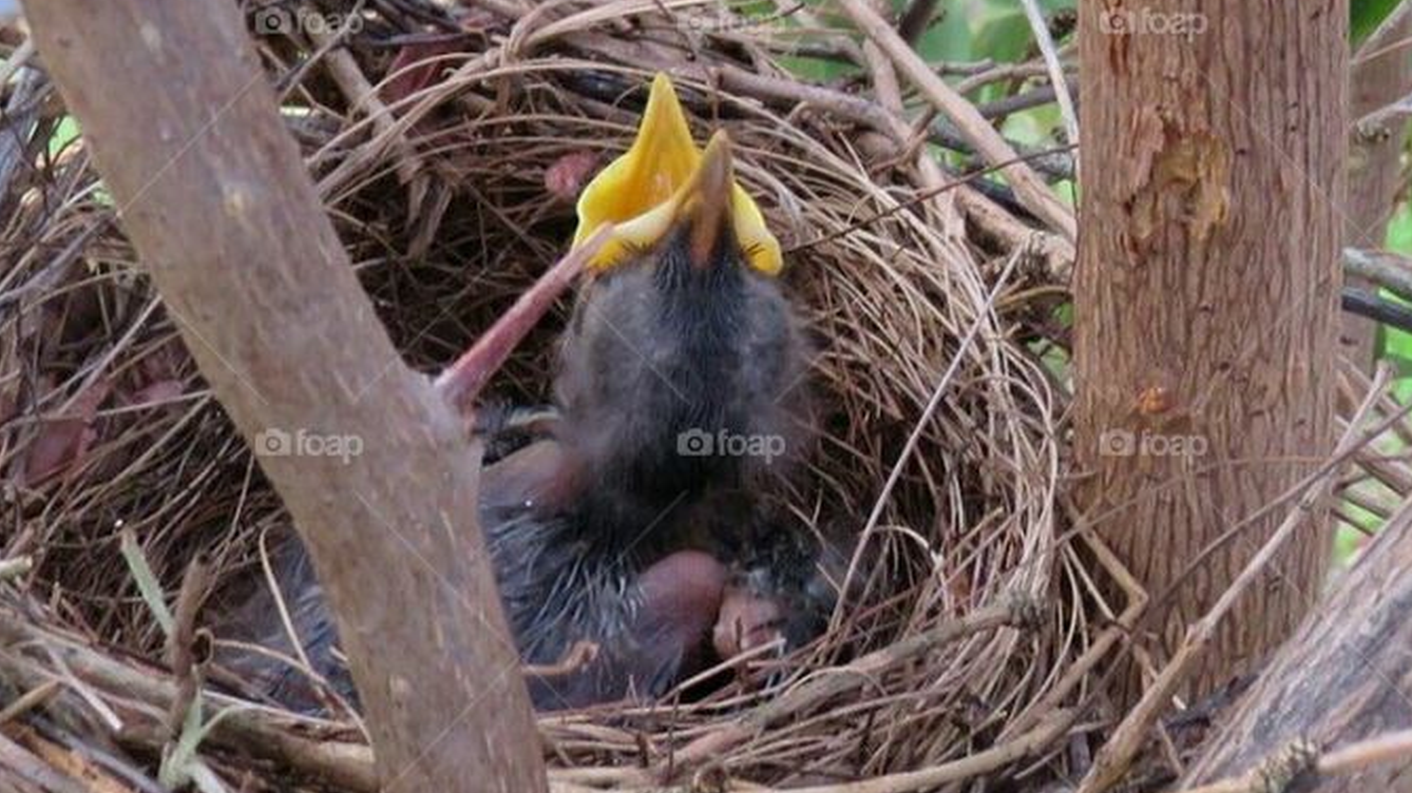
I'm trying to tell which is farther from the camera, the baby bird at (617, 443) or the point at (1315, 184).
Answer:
baby bird at (617, 443)
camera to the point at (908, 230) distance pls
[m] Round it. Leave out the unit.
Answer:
0.37
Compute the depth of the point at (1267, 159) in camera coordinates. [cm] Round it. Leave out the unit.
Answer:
29
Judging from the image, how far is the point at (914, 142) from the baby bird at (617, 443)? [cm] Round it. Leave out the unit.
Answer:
5
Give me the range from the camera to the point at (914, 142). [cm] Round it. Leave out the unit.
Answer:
37
